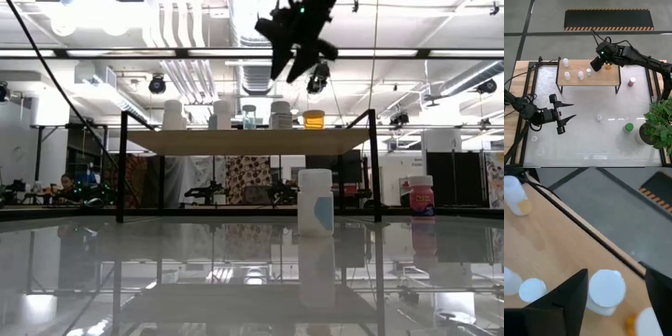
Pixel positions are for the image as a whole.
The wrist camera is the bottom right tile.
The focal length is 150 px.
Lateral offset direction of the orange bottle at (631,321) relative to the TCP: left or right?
Right.
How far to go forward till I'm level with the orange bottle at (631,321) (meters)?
~0.070 m.
